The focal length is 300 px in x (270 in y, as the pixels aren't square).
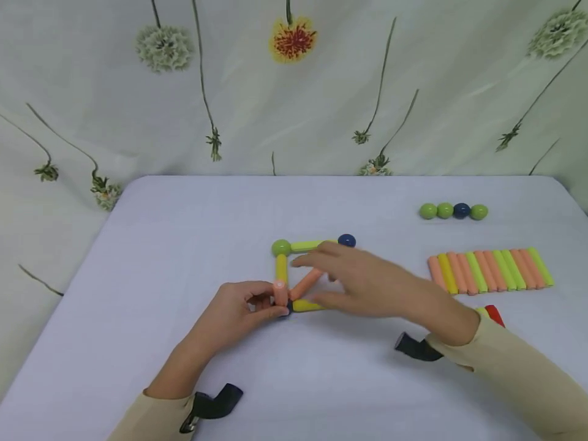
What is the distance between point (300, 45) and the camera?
443mm

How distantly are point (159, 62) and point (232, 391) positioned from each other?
0.532 m

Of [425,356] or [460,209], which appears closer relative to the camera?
[425,356]

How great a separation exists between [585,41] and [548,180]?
34.9 centimetres

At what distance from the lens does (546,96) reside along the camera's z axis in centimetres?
47.3

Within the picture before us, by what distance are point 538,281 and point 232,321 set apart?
51.1cm

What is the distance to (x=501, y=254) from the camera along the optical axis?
1.649 ft

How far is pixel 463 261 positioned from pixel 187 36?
596 mm

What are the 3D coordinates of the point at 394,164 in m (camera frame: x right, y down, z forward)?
(0.234, -0.144, 0.660)

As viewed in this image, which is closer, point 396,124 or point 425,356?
point 425,356

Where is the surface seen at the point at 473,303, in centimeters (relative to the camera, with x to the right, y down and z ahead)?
(29.9, 15.5, 45.4)

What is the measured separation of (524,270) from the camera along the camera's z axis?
0.475 metres

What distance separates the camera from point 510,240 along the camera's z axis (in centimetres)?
54.0

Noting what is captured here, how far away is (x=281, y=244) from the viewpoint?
0.540 metres

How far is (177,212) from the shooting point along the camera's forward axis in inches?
25.36

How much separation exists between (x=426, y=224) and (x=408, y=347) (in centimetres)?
32.4

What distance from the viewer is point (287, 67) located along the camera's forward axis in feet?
1.556

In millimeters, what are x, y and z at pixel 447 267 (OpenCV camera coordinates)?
(276, 94, 496)

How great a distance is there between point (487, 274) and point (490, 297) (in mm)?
47

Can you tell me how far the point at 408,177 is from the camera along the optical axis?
0.644 meters
